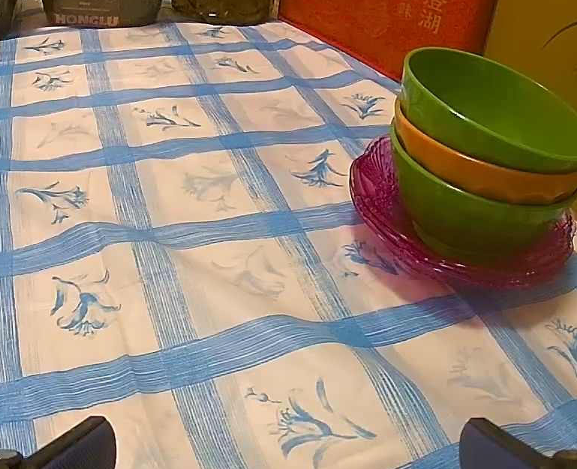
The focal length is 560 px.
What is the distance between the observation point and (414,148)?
0.360 metres

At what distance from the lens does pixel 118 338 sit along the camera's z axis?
0.328m

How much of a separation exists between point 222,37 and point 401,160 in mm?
448

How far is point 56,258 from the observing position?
371 millimetres

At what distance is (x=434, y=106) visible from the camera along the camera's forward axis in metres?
0.330

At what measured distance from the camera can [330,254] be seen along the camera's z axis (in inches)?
16.32

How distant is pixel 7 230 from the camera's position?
385mm

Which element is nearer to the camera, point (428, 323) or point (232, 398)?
point (232, 398)

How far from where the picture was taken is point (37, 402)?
0.285 meters

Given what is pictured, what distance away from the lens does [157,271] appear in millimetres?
366

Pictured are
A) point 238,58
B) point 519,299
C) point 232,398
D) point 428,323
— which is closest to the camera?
point 232,398

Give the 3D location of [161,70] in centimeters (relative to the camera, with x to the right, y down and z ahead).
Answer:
(-14.7, -19.3, 62.3)

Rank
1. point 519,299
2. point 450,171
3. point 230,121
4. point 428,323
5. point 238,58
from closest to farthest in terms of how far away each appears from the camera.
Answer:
point 450,171 → point 428,323 → point 519,299 → point 230,121 → point 238,58

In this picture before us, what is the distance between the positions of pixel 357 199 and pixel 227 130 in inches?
7.30

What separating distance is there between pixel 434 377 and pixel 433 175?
129 millimetres

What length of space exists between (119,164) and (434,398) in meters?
0.321

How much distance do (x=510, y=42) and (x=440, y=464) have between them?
1.539 ft

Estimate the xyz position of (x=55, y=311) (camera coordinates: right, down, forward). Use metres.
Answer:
(-0.150, 0.048, 0.337)

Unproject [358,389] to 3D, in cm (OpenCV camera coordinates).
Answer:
(4.0, 8.8, 31.2)

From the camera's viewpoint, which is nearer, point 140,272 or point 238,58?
point 140,272

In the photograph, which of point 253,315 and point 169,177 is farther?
point 169,177

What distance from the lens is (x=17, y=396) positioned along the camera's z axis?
0.940ft

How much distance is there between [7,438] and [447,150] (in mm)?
310
